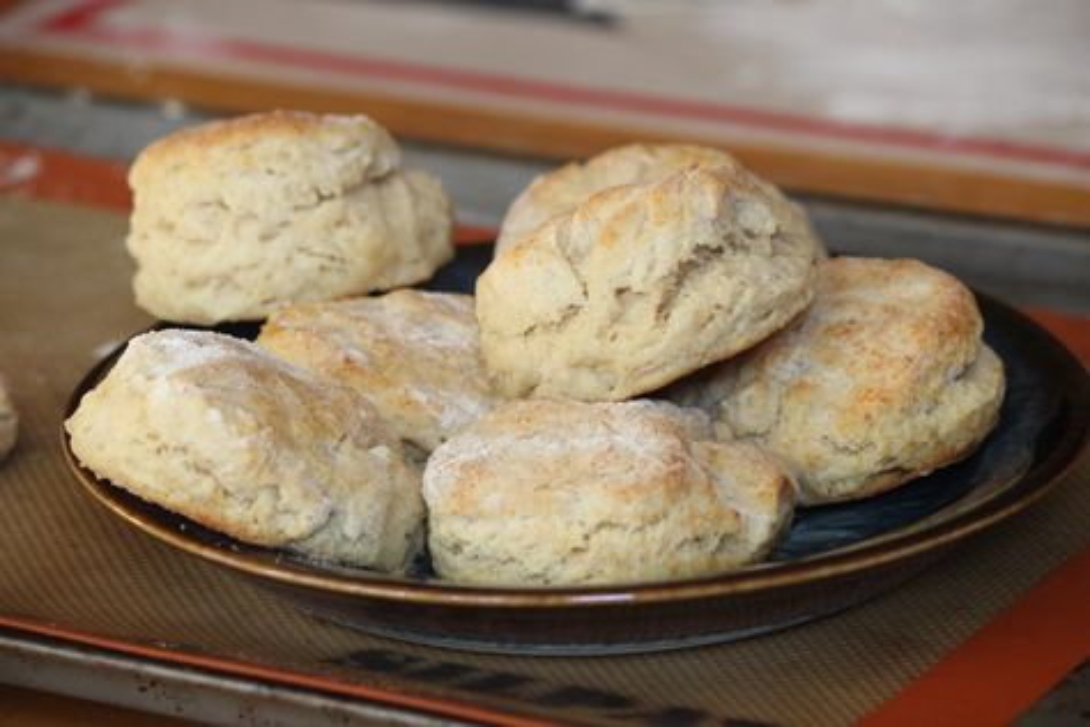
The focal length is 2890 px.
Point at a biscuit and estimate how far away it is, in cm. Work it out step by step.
Location: (599, 498)
Edges: (424, 493), (792, 498)
Size in pixels = sqrt((792 - 424)**2 + (498 - 493)**2) = 368 px
Actual size ~ 7.2 cm
Depth = focal length * actual size / size in pixels = 2890 * 7.2 / 368 = 56.5 cm
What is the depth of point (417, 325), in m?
0.646
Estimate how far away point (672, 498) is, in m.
0.558
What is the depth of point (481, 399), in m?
0.621
